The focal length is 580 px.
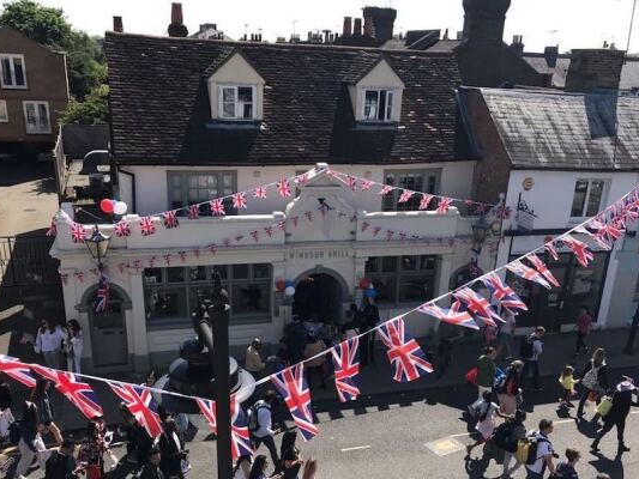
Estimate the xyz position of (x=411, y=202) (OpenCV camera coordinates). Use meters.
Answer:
(2.99, -1.18, 18.79)

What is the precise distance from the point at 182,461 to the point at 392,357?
174 inches

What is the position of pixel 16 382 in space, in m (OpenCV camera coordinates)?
(-7.87, 3.72, 15.32)

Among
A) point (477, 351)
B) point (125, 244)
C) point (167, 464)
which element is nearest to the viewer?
point (167, 464)

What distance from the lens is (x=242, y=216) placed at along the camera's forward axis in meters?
16.2

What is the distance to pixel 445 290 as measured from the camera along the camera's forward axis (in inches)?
717

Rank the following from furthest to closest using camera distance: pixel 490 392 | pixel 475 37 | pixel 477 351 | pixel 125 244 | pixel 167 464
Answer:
pixel 475 37
pixel 477 351
pixel 125 244
pixel 490 392
pixel 167 464

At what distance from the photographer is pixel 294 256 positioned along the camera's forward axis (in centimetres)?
1655

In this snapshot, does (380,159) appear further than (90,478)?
Yes

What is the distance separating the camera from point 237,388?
5.43 m

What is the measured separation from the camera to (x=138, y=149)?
1588 centimetres

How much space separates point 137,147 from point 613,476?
14.0 metres

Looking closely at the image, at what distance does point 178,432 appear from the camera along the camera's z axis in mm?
11240

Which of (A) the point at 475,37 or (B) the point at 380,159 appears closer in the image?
(B) the point at 380,159

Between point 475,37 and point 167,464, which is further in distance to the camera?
point 475,37

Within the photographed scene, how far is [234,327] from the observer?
1683cm

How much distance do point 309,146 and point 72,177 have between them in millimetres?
13957

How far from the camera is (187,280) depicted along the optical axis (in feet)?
53.0

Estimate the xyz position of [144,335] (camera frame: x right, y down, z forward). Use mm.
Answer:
(-4766, 2629, 15993)

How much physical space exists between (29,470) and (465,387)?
10.7 m

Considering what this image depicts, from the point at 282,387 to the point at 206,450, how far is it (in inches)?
153

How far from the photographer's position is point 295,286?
17178 mm

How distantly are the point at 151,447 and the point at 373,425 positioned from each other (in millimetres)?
5533
